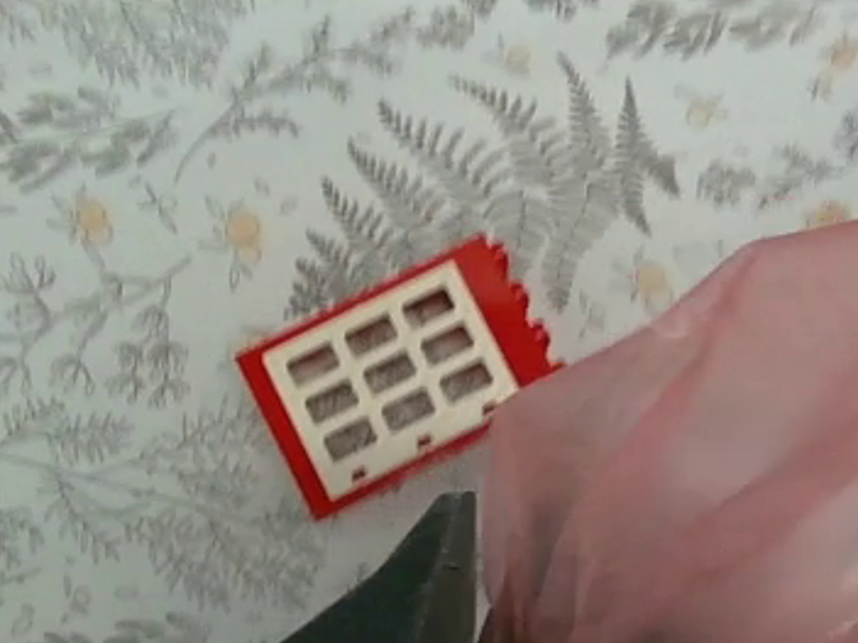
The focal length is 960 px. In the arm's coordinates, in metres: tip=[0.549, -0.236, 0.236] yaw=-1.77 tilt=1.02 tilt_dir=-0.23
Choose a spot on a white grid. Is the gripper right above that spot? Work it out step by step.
White grid: pixel (394, 446)
Where the gripper would land: (471, 533)
Error right in the image ≈ -0.026 m
Error up in the image ≈ 0.029 m
Image right, in the arm's axes = (cos(yaw), sin(yaw)) = (cos(-1.77), sin(-1.77)) = (-0.198, -0.980)
Image up, in the arm's axes = (-sin(yaw), cos(yaw)) = (0.980, -0.198)
Move = error right × image right + error up × image up = -0.026 × (-0.198, -0.980) + 0.029 × (0.980, -0.198) = (0.034, 0.020) m
New position = tip + move = (0.549, -0.236) + (0.034, 0.020) = (0.583, -0.216) m
Length of the move = √(0.034² + 0.020²) = 0.039 m
Lined up (within 0.02 m)? 0.039 ≥ 0.02, so no
